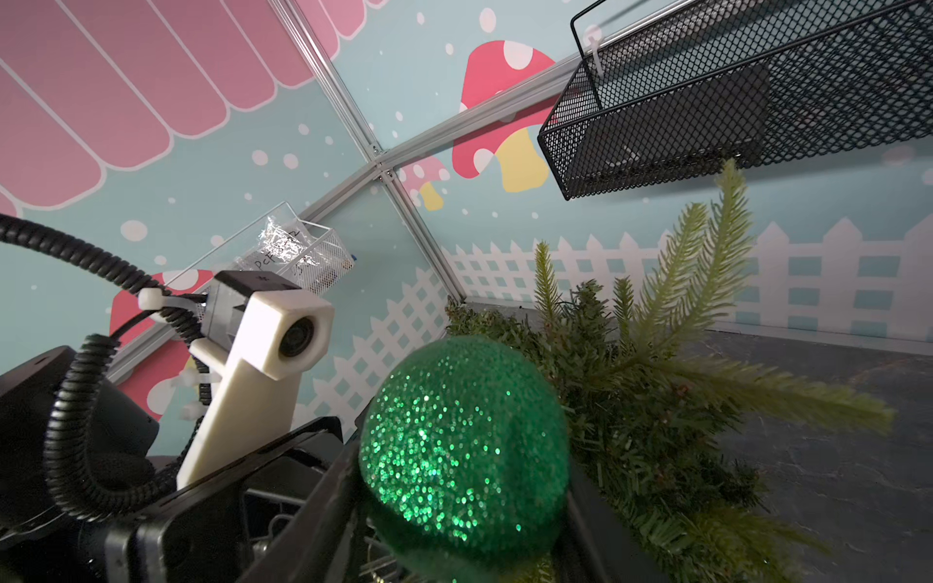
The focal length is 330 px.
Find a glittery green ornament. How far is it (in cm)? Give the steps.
Position in the image: (464, 454)
Edges: (359, 459), (568, 459)
Span in the image = 568 - 359 = 209 px
Actual span ≈ 4.9 cm
Distance = focal length · actual span / span in the image = 330 · 4.9 / 209 = 7.7 cm
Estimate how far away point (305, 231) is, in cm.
62.8
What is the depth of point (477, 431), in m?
0.072
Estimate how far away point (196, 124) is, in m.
0.585
